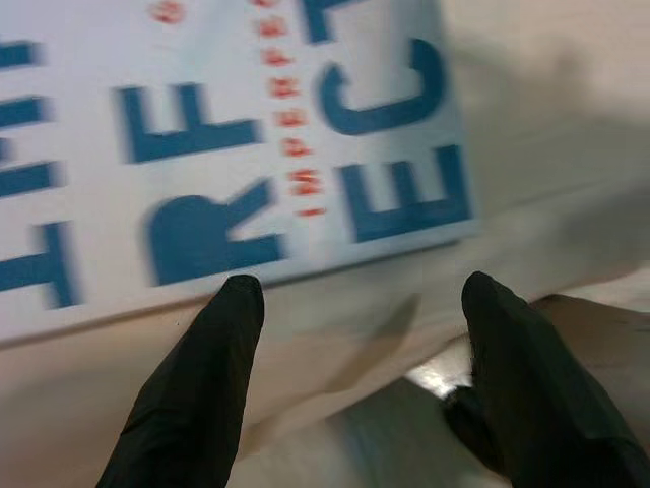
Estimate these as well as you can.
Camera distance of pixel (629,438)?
Pixel (629,438) sits about 59 mm away.

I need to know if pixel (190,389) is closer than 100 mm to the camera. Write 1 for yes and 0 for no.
1

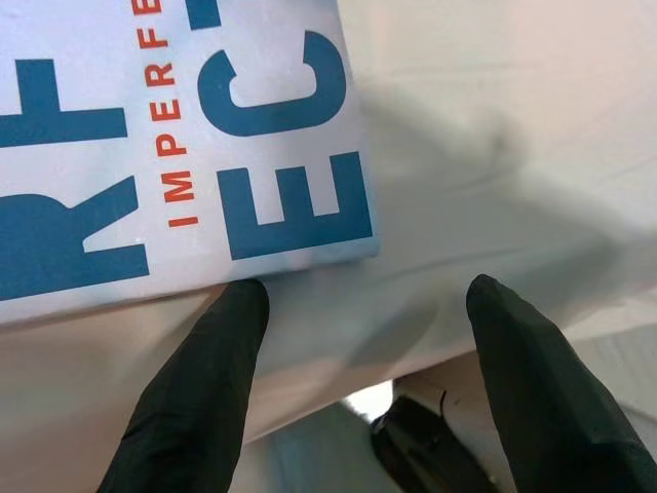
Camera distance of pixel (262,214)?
Pixel (262,214) sits about 94 mm away.

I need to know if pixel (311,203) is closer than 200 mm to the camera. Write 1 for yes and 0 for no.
1

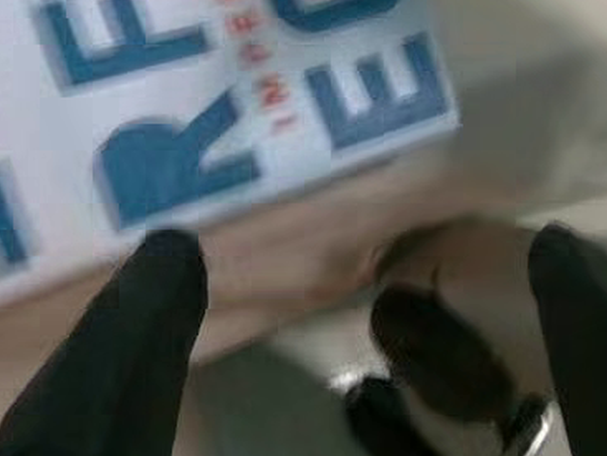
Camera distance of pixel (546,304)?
Pixel (546,304) sits about 100 mm away.

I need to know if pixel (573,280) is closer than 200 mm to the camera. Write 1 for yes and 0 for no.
1

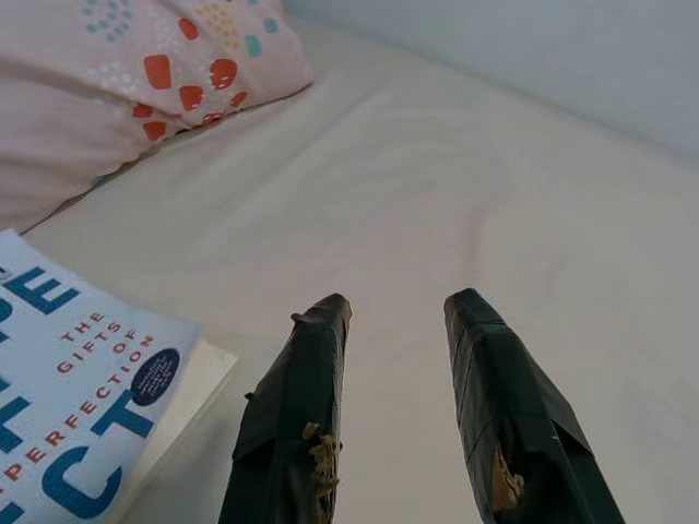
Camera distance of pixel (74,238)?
Pixel (74,238) sits about 345 mm away.

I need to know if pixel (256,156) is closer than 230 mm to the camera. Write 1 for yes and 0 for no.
0

